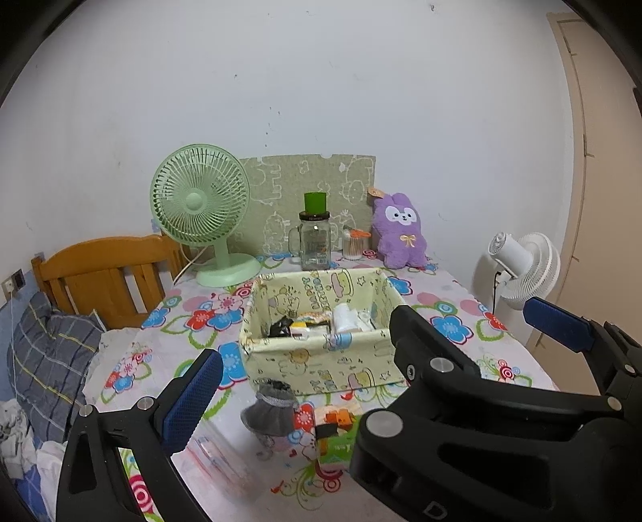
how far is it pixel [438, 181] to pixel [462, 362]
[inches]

It's about 30.1in.

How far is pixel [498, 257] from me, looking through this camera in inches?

About 25.8in from the camera.

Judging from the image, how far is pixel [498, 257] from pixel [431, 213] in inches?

Estimated: 10.6in.

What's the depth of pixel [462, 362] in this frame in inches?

Around 2.5in.

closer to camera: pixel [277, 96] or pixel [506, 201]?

The closer one is pixel [277, 96].

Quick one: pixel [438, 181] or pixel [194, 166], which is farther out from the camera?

It's pixel [438, 181].

